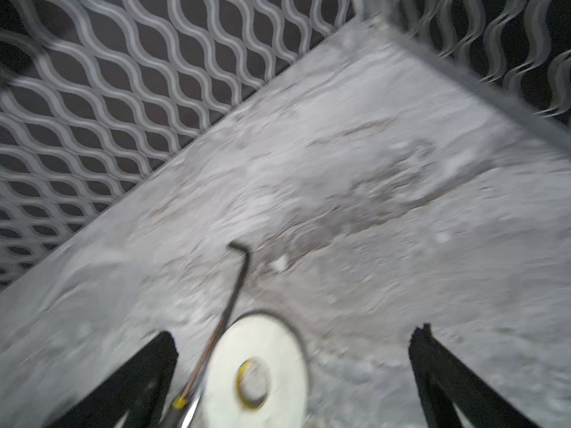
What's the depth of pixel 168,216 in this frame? It's roughly 42.3 centimeters from the lens.
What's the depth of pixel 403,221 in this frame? It's roughly 25.3 centimeters from the lens.
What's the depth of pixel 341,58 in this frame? It's roughly 39.8 centimeters from the lens.
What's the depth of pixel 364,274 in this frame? It's roughly 25.0 centimeters from the lens.
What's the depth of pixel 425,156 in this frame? It's roughly 26.9 centimeters from the lens.
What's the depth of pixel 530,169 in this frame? It's roughly 22.1 centimeters from the lens.
